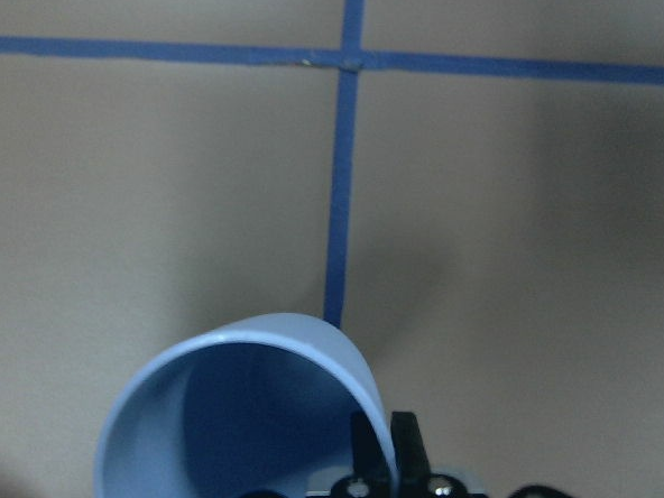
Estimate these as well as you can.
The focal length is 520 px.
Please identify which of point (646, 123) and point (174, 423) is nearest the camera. Point (174, 423), I think.
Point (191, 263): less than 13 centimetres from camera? no
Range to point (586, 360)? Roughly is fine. Close to 26 centimetres.
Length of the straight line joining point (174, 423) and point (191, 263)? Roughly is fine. It's about 10 centimetres.
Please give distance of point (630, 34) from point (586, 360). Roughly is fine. About 17 centimetres, straight-line.
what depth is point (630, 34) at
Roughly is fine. Somewhere near 27 centimetres.
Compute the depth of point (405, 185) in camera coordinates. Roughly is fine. The depth is 26 centimetres.
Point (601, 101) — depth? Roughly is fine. About 26 centimetres from the camera.
